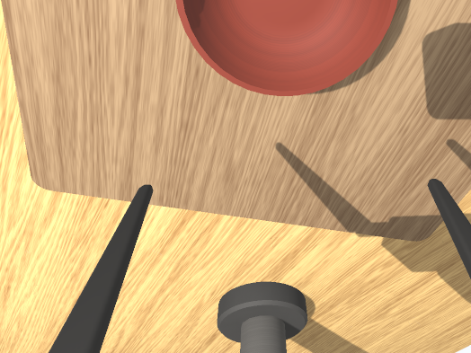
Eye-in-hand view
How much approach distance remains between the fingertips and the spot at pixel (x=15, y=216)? 0.081m
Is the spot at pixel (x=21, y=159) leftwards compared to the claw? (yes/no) Yes
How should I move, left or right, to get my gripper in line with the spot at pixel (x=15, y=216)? Left
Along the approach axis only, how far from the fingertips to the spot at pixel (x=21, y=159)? 0.084m
